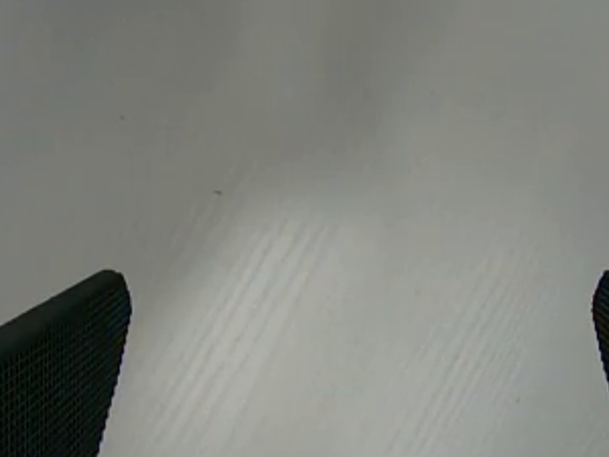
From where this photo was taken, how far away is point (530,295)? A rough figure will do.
0.30 metres

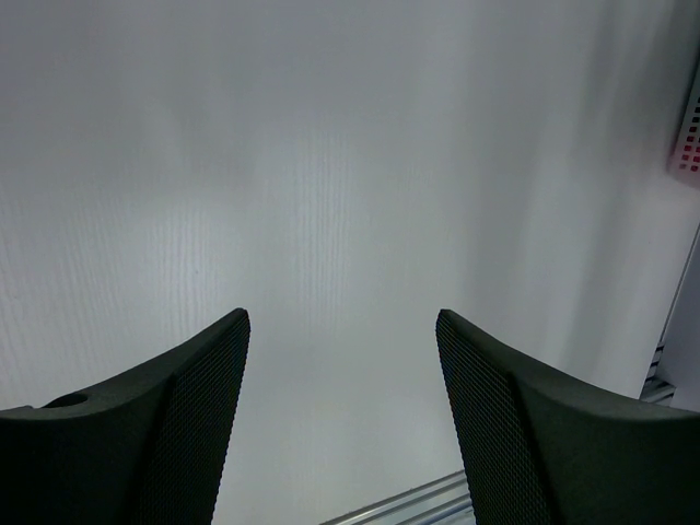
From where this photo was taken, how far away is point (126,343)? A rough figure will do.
0.30 metres

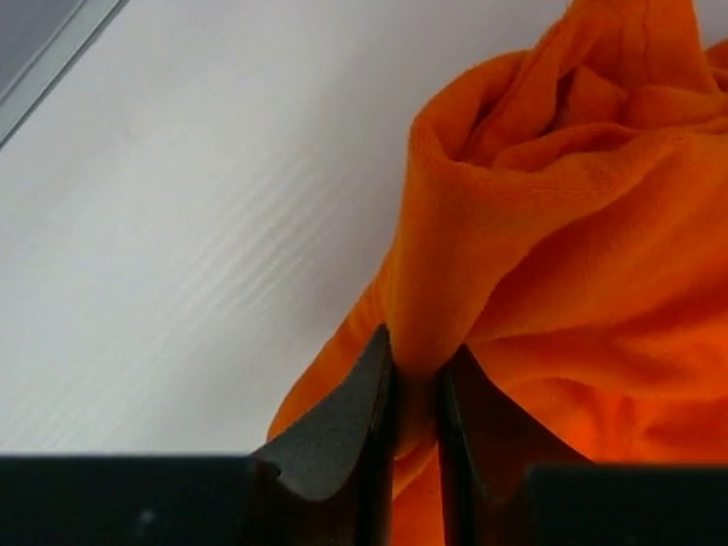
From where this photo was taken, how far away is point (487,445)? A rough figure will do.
0.08 metres

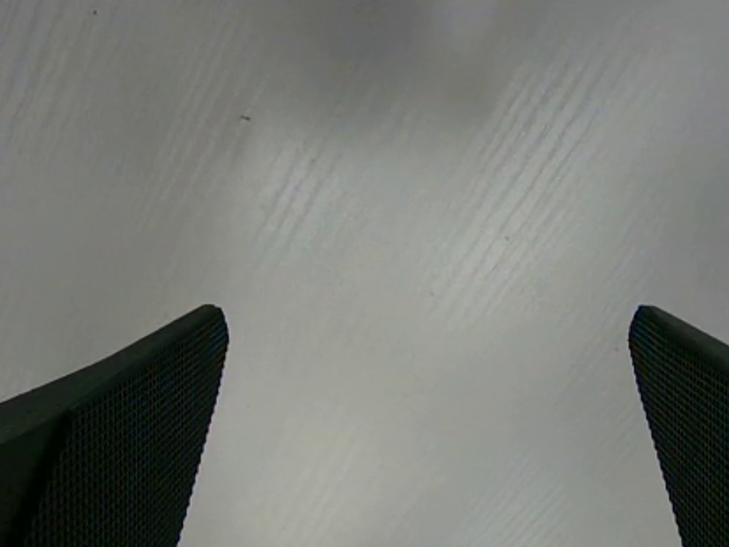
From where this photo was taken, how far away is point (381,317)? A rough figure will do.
0.22 metres

